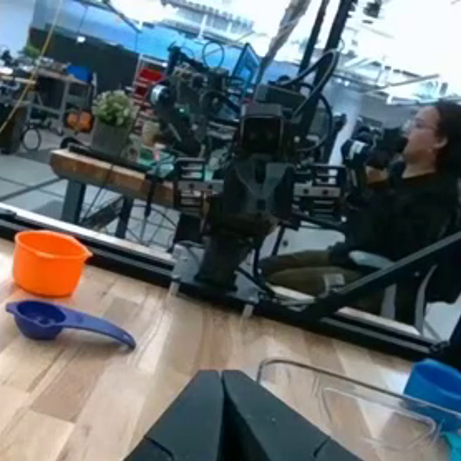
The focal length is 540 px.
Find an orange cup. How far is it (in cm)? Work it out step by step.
Location: (52, 256)
Edge pixels: (13, 260), (84, 267)
Span in pixels = √((84 - 13)² + (267 - 260)²) = 71 px
Real span ≈ 8.1 cm
Depth = focal length · real span / span in pixels = 540 · 8.1 / 71 = 61.6 cm
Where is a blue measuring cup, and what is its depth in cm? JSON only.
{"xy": [45, 317], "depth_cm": 54.1}
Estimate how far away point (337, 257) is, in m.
2.170
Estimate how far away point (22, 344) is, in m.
0.508
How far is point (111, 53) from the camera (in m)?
4.662
